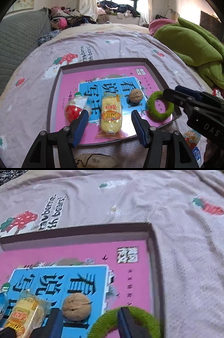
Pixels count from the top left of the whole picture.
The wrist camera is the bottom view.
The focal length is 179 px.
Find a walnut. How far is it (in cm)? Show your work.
Location: (77, 306)
Edges: (62, 306), (91, 306)
Size in the image = 91 - 62 = 29 px
True size ≈ 3.3 cm
Depth = focal length × true size / size in the image = 179 × 3.3 / 29 = 20.4 cm
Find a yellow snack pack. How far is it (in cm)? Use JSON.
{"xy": [28, 313], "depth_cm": 19.6}
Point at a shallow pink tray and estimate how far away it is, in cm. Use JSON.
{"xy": [76, 230], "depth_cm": 29.2}
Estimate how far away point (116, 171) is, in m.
0.509
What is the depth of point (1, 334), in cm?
12.9
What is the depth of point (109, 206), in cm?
36.8
